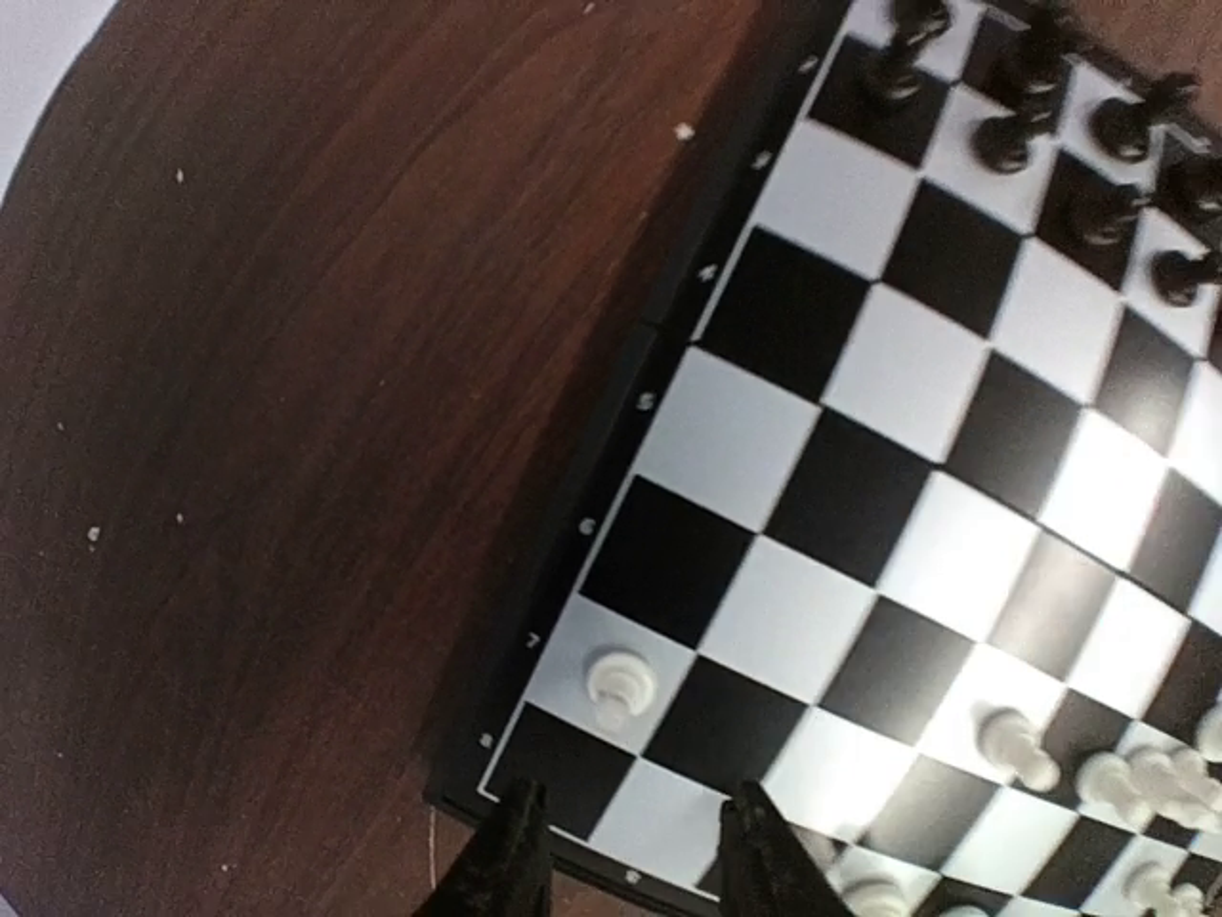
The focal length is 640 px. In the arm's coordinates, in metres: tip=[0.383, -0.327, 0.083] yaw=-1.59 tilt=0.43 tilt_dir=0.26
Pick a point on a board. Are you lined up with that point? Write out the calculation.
Board: pixel (892, 491)
Spot straight below the gripper: (663, 695)
Error right in the picture ≈ 0.053 m
Error up in the picture ≈ 0.049 m
Picture right, in the arm's axes = (cos(yaw), sin(yaw)) = (cos(-1.59), sin(-1.59)) = (-0.019, -1.000)
Picture up, in the arm's axes = (-sin(yaw), cos(yaw)) = (1.000, -0.019)
Move = error right × picture right + error up × picture up = 0.053 × (-0.019, -1.000) + 0.049 × (1.000, -0.019) = (0.048, -0.054) m
Target = tip + move = (0.383, -0.327) + (0.048, -0.054) = (0.431, -0.381) m
Length of the move = √(0.048² + (-0.054)²) = 0.072 m
Lined up (within 0.02 m)? 0.072 ≥ 0.02, so no
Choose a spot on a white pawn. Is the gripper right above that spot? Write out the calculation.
White pawn: pixel (1007, 734)
Spot straight below the gripper: (663, 695)
Error right in the picture ≈ 0.089 m
Error up in the picture ≈ -0.013 m
Picture right, in the arm's axes = (cos(yaw), sin(yaw)) = (cos(-1.59), sin(-1.59)) = (-0.019, -1.000)
Picture up, in the arm's axes = (-sin(yaw), cos(yaw)) = (1.000, -0.019)
Move = error right × picture right + error up × picture up = 0.089 × (-0.019, -1.000) + (-0.013) × (1.000, -0.019) = (-0.015, -0.089) m
Target = tip + move = (0.383, -0.327) + (-0.015, -0.089) = (0.368, -0.416) m
Length of the move = √((-0.015)² + (-0.089)²) = 0.090 m
Lined up (within 0.02 m)? 0.090 ≥ 0.02, so no
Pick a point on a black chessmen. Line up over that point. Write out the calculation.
Black chessmen: pixel (1121, 123)
Spot straight below the gripper: (663, 695)
Error right in the picture ≈ 0.123 m
Error up in the picture ≈ 0.145 m
Picture right, in the arm's axes = (cos(yaw), sin(yaw)) = (cos(-1.59), sin(-1.59)) = (-0.019, -1.000)
Picture up, in the arm's axes = (-sin(yaw), cos(yaw)) = (1.000, -0.019)
Move = error right × picture right + error up × picture up = 0.123 × (-0.019, -1.000) + 0.145 × (1.000, -0.019) = (0.143, -0.126) m
Target = tip + move = (0.383, -0.327) + (0.143, -0.126) = (0.526, -0.453) m
Length of the move = √(0.143² + (-0.126)²) = 0.191 m
Already lined up (within 0.02 m)? 0.191 ≥ 0.02, so no
